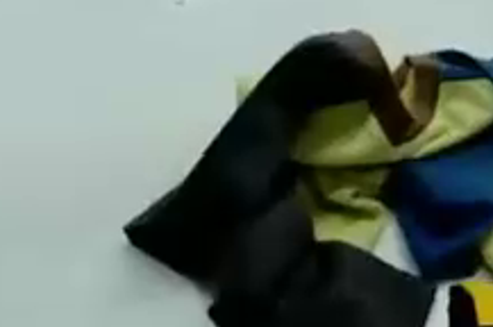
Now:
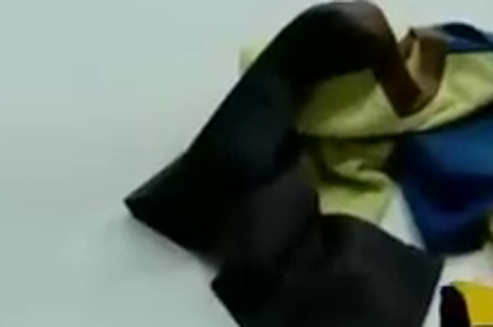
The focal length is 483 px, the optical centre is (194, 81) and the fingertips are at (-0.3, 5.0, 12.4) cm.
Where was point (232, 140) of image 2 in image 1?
[229, 169]
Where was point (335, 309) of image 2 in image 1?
out of view
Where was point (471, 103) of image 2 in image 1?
[465, 130]
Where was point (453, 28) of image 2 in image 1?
[447, 55]
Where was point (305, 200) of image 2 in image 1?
[300, 228]
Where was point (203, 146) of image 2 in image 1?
[201, 174]
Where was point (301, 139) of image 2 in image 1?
[296, 168]
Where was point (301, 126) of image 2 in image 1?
[296, 155]
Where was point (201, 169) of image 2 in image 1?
[198, 196]
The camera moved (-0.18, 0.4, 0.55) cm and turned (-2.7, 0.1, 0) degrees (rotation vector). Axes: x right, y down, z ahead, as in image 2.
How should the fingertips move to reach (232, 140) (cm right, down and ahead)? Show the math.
Match in image 1: (229, 169)
Lens distortion: small
Corrected for the turn = (229, 169) rotated by (2.7, -0.1, 0) degrees = (228, 146)
Disparity in y = 146 − 140 = 6 px, too small to triangulate
Estimated depth ≈ 21.9 cm
Right of the camera = (x − centre x) × depth / focal length = (232 − 194) × 21.9 / 483 = 1.7 cm
Down from the camera = (y − centre y) × depth / focal length = (140 − 81) × 21.9 / 483 = 2.7 cm
From the fingertips = (right, down, depth) − fingertips = (1.7, 2.7, 21.9) − (-0.3, 5.0, 12.4) = (2.0, -2.3, 9.5) cm
Between the fingers? no
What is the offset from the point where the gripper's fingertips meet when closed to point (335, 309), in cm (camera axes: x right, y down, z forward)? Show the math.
Match in image 1: out of view, so can't triangulate
Estimated depth ≈ 18.9 cm
Right of the camera ≈ 6.2 cm
Down from the camera ≈ 10.1 cm
From the fingertips = (right, down, depth) − fingertips = (6.2, 10.1, 18.9) − (-0.3, 5.0, 12.4) = (6.5, 5.1, 6.5) cm
Between the fingers? no
